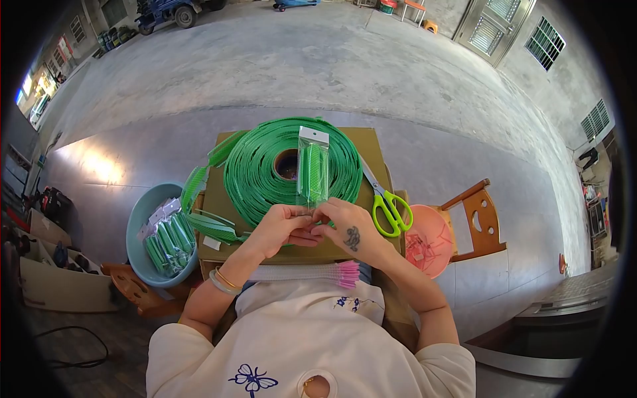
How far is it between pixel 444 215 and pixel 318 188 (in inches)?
23.77

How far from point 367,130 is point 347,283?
1.345 ft

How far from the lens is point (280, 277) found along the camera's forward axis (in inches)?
14.76

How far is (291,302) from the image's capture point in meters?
0.308

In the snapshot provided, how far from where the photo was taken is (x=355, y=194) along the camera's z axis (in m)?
0.403

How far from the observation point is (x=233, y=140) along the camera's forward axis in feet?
1.534

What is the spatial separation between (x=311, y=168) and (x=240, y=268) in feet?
0.742

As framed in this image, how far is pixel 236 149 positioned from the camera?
433mm

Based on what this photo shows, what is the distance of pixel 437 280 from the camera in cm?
85.7

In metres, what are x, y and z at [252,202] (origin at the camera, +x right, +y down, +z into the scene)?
(-0.119, 0.005, 0.389)

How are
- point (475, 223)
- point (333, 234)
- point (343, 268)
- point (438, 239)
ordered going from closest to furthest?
point (333, 234) → point (343, 268) → point (475, 223) → point (438, 239)

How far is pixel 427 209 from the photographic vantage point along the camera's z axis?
27.85 inches

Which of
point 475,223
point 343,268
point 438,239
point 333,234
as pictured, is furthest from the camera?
point 438,239

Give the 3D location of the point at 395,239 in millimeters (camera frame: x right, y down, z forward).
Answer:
(184, 89, 423)

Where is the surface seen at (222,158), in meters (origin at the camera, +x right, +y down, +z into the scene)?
(-0.229, -0.105, 0.468)

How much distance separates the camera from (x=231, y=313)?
37.2 centimetres

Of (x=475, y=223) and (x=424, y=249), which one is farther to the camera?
(x=424, y=249)

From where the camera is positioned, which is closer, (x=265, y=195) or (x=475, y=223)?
(x=265, y=195)

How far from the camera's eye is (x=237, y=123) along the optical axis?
1124 millimetres

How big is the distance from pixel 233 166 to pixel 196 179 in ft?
0.376

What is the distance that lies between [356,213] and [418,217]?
53.3cm

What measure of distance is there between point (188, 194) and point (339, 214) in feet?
1.154

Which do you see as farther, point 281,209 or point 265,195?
point 265,195
